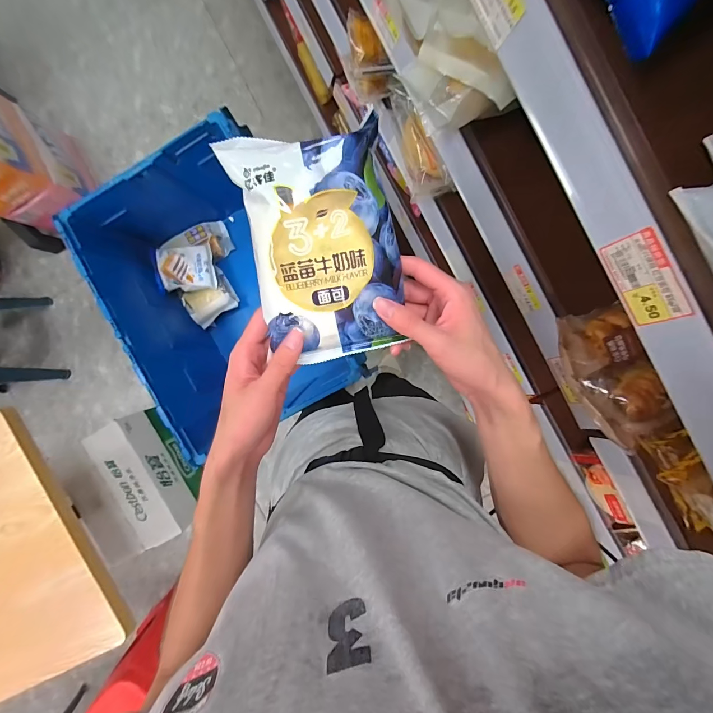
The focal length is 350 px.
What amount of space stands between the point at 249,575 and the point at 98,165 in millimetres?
1686

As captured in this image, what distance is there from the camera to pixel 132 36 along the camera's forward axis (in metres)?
1.338

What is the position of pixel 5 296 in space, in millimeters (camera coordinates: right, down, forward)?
(-1443, -245, 1430)

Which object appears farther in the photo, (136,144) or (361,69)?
(136,144)

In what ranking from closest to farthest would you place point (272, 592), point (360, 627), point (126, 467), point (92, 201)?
point (360, 627), point (272, 592), point (92, 201), point (126, 467)

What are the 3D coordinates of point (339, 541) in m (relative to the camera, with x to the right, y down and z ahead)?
(-0.015, 0.163, 0.306)

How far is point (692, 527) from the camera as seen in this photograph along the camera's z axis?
411mm

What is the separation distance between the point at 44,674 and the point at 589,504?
1317 mm

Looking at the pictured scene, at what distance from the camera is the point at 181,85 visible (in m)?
1.284

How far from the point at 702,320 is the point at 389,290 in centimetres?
22.2

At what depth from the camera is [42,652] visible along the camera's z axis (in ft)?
2.808

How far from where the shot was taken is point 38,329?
1435mm

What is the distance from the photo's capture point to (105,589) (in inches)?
31.05

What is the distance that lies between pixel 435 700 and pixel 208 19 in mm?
1938

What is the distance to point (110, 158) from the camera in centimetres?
130.2

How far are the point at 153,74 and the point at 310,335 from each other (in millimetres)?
1643

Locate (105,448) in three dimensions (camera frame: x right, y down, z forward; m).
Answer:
(-0.720, 0.263, 0.999)

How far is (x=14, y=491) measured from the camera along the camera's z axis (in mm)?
759

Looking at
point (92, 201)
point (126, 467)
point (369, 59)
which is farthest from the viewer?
point (126, 467)

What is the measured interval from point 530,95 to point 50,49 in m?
1.939

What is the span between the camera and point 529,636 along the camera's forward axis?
0.198m

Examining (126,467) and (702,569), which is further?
(126,467)

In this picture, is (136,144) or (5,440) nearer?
(5,440)
